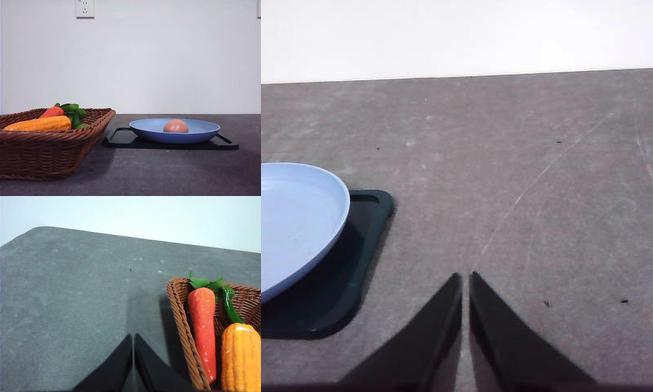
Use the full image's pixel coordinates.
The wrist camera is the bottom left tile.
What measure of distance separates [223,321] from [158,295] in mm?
133

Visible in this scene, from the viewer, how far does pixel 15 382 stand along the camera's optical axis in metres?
0.205

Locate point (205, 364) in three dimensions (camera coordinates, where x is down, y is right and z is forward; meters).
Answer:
(0.084, 0.083, 0.222)

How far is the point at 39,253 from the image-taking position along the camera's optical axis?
19.18 inches

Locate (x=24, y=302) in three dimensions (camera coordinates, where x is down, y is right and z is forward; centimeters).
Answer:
(1.5, -19.1, 32.0)

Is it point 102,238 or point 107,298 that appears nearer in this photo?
point 107,298

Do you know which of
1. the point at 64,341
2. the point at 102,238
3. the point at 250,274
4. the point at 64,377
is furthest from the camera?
the point at 102,238

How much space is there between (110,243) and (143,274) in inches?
8.93

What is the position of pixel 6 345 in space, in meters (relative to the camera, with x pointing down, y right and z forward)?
(0.068, -0.170, 0.244)

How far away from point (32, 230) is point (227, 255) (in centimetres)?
69.8

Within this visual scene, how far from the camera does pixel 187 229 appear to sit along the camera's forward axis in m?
0.703

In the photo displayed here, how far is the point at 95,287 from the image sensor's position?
1.275 ft

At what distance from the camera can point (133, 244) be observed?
659 mm

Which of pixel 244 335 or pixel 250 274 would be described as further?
pixel 250 274

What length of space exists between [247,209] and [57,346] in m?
0.749

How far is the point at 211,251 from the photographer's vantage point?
2.330 feet

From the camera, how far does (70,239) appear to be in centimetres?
61.1

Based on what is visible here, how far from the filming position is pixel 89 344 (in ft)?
0.870

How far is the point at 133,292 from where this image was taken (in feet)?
1.286

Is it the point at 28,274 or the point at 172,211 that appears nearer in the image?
the point at 28,274

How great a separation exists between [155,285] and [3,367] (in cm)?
31.1

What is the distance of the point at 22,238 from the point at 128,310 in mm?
442

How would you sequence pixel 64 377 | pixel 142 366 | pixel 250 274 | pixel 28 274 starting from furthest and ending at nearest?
pixel 250 274 > pixel 28 274 > pixel 64 377 > pixel 142 366
